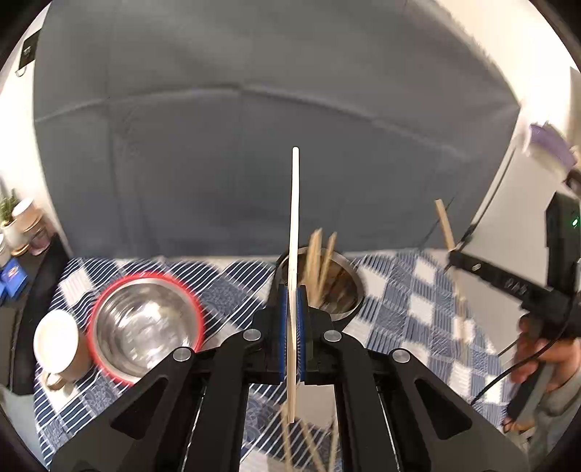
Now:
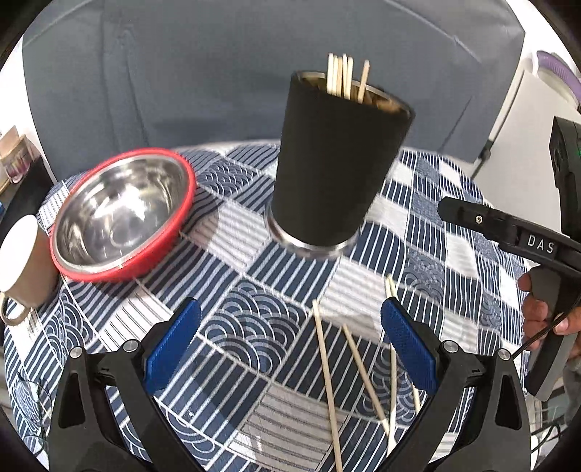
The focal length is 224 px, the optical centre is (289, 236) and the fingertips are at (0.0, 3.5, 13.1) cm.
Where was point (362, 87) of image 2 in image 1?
[328, 255]
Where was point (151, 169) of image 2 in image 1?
[165, 291]
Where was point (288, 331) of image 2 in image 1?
[263, 421]
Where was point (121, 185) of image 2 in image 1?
[142, 299]
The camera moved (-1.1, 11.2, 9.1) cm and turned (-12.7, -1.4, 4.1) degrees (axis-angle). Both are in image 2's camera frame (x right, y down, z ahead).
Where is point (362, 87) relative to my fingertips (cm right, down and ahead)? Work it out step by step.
In image 1: (328, 255)
Lens distortion: too large to triangulate
Depth by eye ≈ 17.9 cm
Right of the camera ≈ 7.3 cm
Down from the camera ≈ -14.8 cm
Offset = (right, down, depth) − fingertips = (7.3, -14.8, 17.9) − (0.0, 3.5, 13.1) = (7.3, -18.3, 4.8) cm
If I closed now, would that point be between the fingertips? no
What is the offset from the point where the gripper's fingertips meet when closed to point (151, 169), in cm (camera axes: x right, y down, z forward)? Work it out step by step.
In image 1: (165, 291)
Lens distortion: too large to triangulate
Depth by eye ≈ 22.1 cm
Right of the camera ≈ -16.4 cm
Down from the camera ≈ -8.0 cm
Offset = (right, down, depth) − fingertips = (-16.4, -8.0, 22.1) − (0.0, 3.5, 13.1) = (-16.4, -11.5, 9.0) cm
If I closed now, would that point be between the fingertips? no
